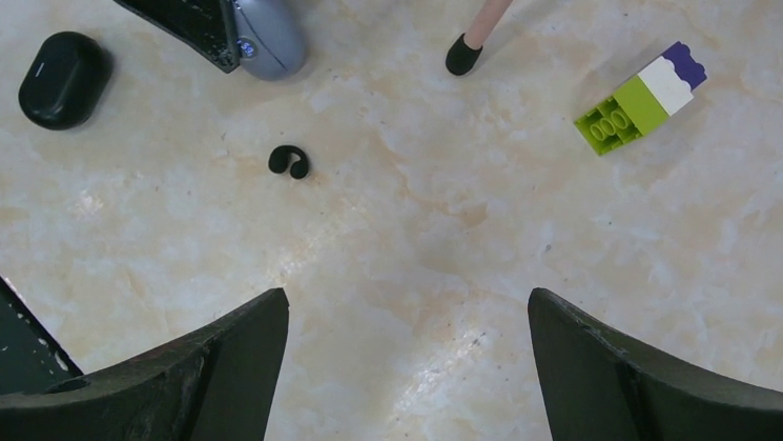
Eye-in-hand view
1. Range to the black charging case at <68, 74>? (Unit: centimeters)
around 29.1 centimeters
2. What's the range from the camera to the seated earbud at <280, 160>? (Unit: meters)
around 0.309 meters
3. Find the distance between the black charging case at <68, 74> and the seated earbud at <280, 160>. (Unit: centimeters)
around 14.4 centimeters
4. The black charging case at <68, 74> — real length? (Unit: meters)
around 0.065 meters
